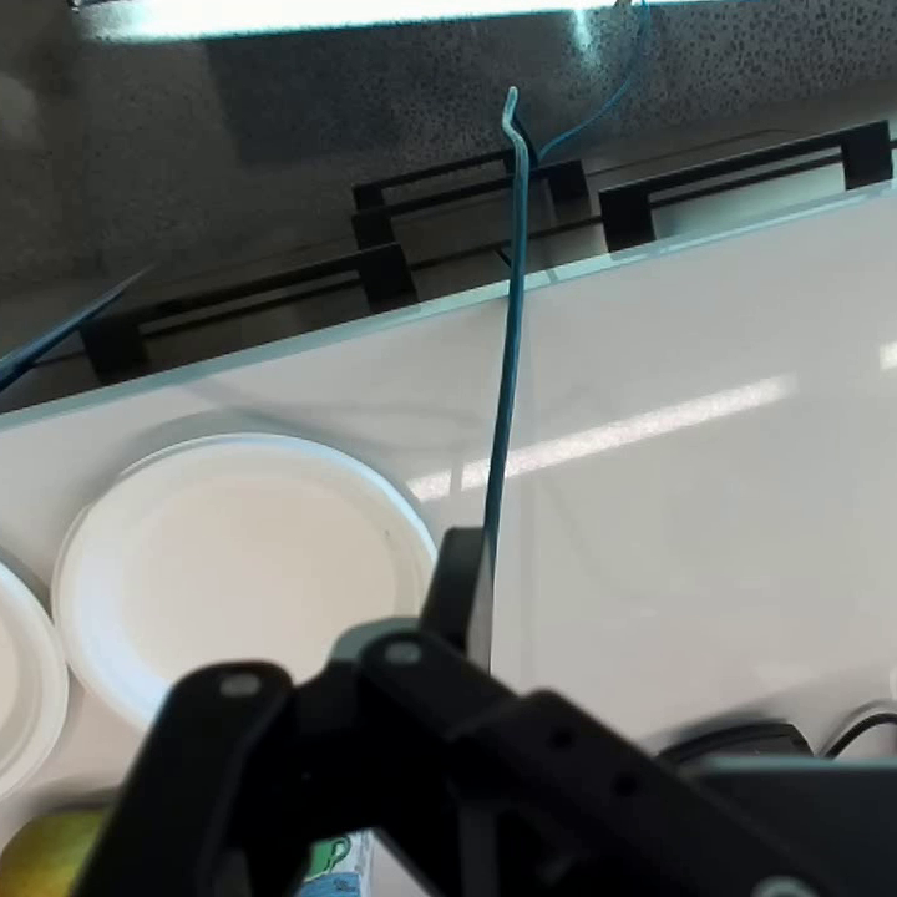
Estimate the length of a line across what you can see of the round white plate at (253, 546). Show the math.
Real size ≈ 22.3 cm
Edge pixels: (54, 618), (413, 510)
Size in the image = √((413 - 54)² + (618 - 510)²) = 375 px
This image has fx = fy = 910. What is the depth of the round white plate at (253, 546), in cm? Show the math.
Depth = focal length × real size / size in the image = 910 × 22.3 / 375 = 54.1 cm
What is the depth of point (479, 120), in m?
1.417
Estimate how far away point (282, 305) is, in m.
0.669
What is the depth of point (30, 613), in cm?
54.2
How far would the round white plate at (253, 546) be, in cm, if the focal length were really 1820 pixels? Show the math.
Depth = focal length × real size / size in the image = 1820 × 22.3 / 375 = 108.2 cm
